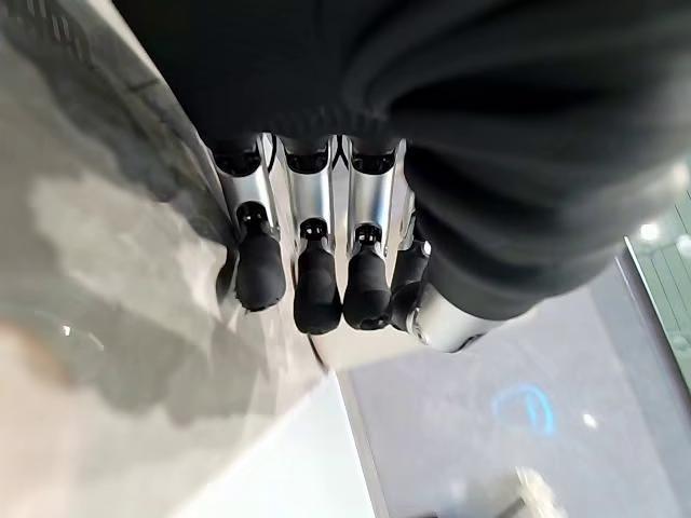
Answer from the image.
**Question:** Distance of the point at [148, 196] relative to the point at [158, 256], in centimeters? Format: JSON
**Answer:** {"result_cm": 1.6}

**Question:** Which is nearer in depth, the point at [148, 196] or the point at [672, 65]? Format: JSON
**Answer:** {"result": "point at [672, 65]"}

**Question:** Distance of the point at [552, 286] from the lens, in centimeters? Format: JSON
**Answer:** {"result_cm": 6.9}

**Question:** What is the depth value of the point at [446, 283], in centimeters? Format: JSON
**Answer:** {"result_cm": 8.3}

